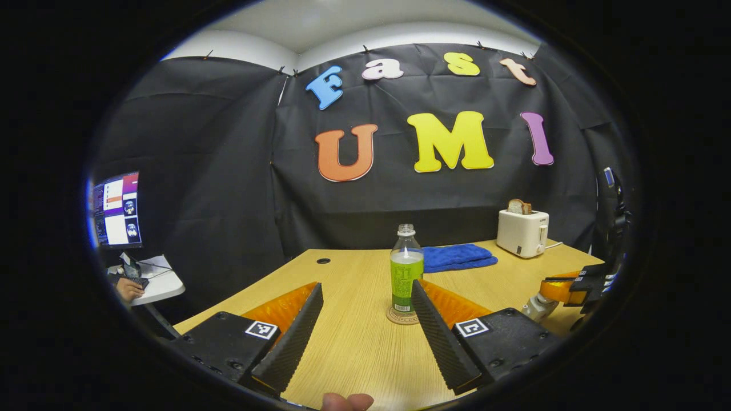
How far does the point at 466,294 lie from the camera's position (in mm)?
325

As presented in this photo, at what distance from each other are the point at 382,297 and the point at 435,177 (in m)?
0.524

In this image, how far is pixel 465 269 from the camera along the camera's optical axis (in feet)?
1.467

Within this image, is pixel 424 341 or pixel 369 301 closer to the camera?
pixel 424 341

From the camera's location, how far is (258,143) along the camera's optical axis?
803mm

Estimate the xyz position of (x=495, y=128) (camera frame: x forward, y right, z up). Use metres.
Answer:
(0.585, 0.586, 0.416)

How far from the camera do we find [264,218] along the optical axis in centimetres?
79.9

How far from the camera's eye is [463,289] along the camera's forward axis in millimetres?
351

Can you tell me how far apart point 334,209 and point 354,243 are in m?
0.184

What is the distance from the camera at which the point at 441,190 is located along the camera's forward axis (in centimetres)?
65.6

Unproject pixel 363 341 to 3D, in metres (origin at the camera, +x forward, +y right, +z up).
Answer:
(0.228, -0.003, -0.249)

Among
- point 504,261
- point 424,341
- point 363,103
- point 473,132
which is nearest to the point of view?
point 424,341

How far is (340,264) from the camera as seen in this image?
0.596 metres

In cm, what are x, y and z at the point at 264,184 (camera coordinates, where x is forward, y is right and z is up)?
(81.9, -51.6, 14.7)

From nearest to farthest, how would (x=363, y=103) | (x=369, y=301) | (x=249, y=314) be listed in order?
(x=249, y=314) < (x=369, y=301) < (x=363, y=103)

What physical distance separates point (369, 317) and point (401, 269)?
5.58 inches

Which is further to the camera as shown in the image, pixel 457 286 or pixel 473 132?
pixel 473 132

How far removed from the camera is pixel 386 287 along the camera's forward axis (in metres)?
0.417

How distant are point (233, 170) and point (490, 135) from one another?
119.3 cm

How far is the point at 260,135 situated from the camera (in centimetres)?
81.4

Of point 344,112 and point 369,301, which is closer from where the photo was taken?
point 369,301

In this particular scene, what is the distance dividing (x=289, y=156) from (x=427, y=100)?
733 millimetres

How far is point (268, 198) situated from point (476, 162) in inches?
38.50
